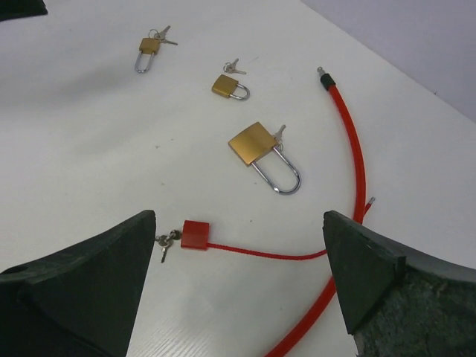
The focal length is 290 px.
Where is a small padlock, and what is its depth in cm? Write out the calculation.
Position in the image: (224, 87)
Opposite edges: (215, 82), (248, 96)
Size in pixels = sqrt((248 - 215)^2 + (96 - 82)^2) = 36 px
Real size ≈ 5.9 cm
Distance from the camera = focal length * real size / size in pixels = 290 * 5.9 / 36 = 47.5 cm
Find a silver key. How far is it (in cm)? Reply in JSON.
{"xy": [230, 67], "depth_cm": 49.9}
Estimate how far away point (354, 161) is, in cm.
42.3
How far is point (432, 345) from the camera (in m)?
0.068
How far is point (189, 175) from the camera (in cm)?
40.3
